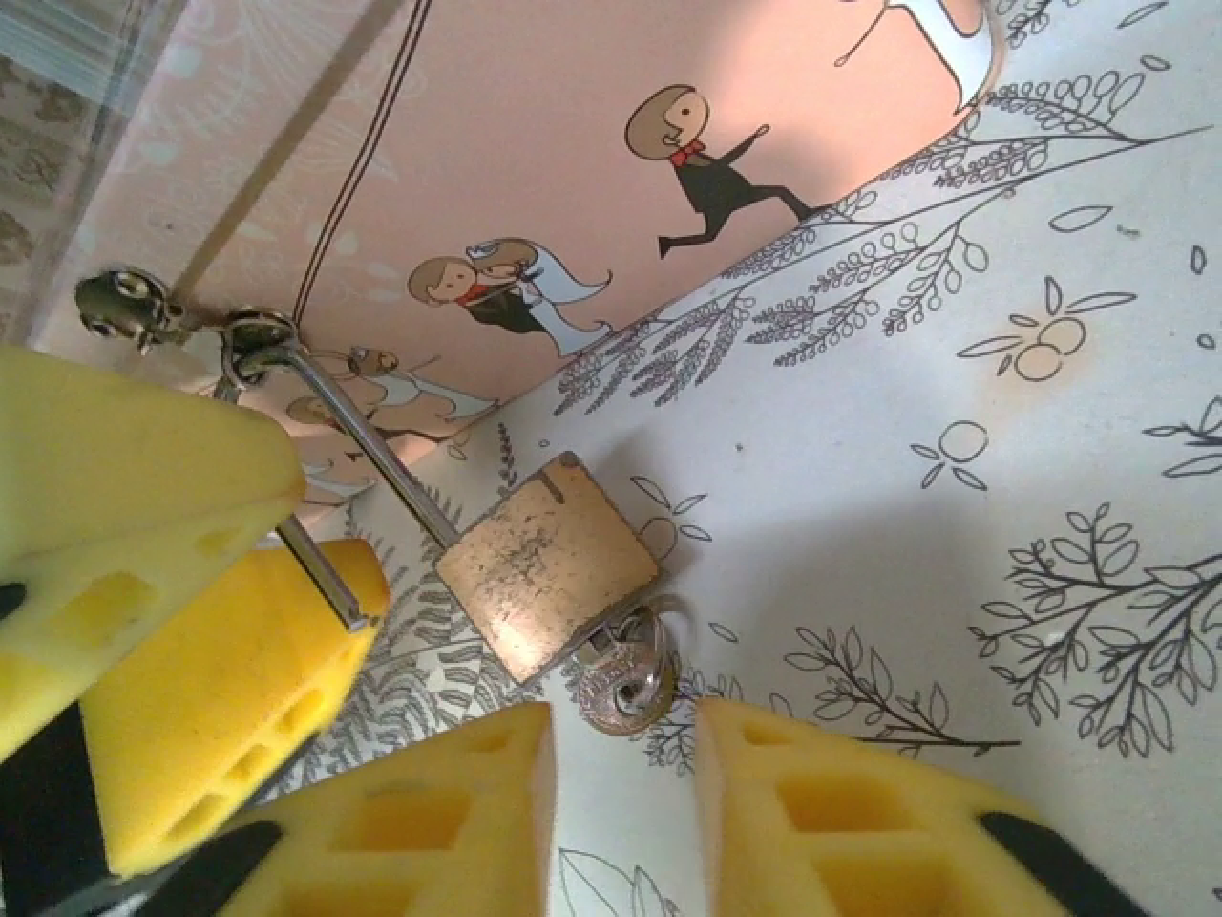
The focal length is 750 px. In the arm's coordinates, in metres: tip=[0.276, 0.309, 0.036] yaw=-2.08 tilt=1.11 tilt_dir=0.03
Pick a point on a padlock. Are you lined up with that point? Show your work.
Padlock: at (545, 562)
Going straight down, the gripper lands at: (732, 748)
Error right in the picture ~ -0.016 m
Error up in the picture ~ 0.027 m
Picture right, in the arm's axes = (cos(yaw), sin(yaw)) = (cos(-2.08), sin(-2.08)) = (-0.487, -0.873)
Picture up, in the arm's axes = (-sin(yaw), cos(yaw)) = (0.873, -0.487)
Move = error right * picture right + error up * picture up = -0.016 * (-0.487, -0.873) + 0.027 * (0.873, -0.487) = (0.031, 0.001) m
Goal = tip + move = (0.276, 0.309) + (0.031, 0.001) = (0.307, 0.310) m
Distance to move = sqrt(0.031**2 + 0.001**2) = 0.031 m
Lined up (within 0.02 m)? 0.031 >= 0.02, so no
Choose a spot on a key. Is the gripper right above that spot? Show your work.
Key: at (621, 690)
Going straight down, the gripper lands at: (732, 748)
Error right in the picture ~ -0.019 m
Error up in the picture ~ 0.010 m
Picture right, in the arm's axes = (cos(yaw), sin(yaw)) = (cos(-2.08), sin(-2.08)) = (-0.487, -0.873)
Picture up, in the arm's axes = (-sin(yaw), cos(yaw)) = (0.873, -0.487)
Move = error right * picture right + error up * picture up = -0.019 * (-0.487, -0.873) + 0.010 * (0.873, -0.487) = (0.018, 0.012) m
Goal = tip + move = (0.276, 0.309) + (0.018, 0.012) = (0.294, 0.321) m
Distance to move = sqrt(0.018**2 + 0.012**2) = 0.022 m
Lined up (within 0.02 m)? 0.022 >= 0.02, so no
